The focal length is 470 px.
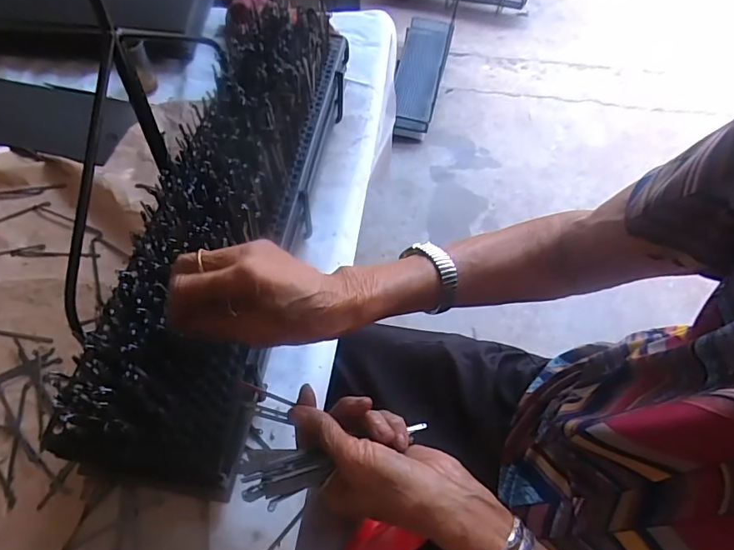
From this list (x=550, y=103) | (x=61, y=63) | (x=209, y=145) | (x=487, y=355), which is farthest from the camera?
(x=550, y=103)

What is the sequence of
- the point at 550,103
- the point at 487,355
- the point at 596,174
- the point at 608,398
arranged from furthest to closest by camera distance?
the point at 550,103
the point at 596,174
the point at 487,355
the point at 608,398

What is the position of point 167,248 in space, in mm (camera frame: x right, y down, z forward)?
(-174, -22, 399)

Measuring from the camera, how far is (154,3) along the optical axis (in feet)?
2.921

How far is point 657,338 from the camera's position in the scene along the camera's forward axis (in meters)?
0.408

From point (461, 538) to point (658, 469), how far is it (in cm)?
12.9

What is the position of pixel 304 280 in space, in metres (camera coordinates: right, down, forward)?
(-0.045, 0.005, 0.327)

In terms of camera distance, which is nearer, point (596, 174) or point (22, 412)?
point (22, 412)

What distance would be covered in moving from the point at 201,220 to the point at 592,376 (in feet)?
1.217

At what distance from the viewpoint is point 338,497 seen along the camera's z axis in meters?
0.319

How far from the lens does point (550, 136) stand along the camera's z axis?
5.766 ft

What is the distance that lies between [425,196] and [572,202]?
0.481 meters

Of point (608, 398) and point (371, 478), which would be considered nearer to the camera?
point (371, 478)

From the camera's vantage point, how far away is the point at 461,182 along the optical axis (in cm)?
162.1

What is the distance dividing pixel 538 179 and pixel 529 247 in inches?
53.05

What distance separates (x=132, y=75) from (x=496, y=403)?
472 mm

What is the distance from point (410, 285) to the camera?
0.369 m

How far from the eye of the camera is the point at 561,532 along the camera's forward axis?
0.351 meters

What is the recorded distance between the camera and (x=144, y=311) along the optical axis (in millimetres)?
360

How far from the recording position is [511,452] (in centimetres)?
42.9

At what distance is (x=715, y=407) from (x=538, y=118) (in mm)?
1748

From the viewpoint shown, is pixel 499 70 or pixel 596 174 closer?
pixel 596 174

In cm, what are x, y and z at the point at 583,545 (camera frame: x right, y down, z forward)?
(15.4, 19.5, 33.3)
